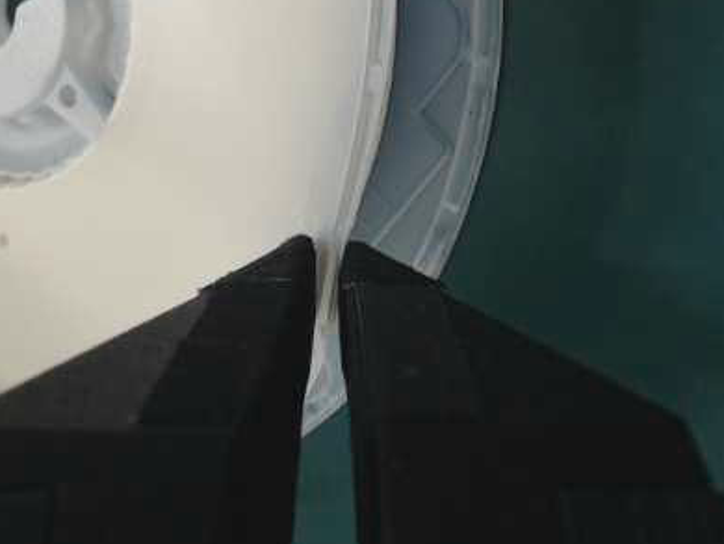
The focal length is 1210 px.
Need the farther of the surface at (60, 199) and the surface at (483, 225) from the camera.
the surface at (60, 199)
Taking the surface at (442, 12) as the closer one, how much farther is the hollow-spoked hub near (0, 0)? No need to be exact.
0.03 m
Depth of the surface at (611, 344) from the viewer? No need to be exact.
0.17 m
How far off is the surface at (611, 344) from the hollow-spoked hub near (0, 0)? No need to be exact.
0.12 m
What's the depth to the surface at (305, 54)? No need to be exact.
0.18 m
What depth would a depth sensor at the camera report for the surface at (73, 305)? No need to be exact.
0.21 m
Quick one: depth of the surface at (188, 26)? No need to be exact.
0.19 m
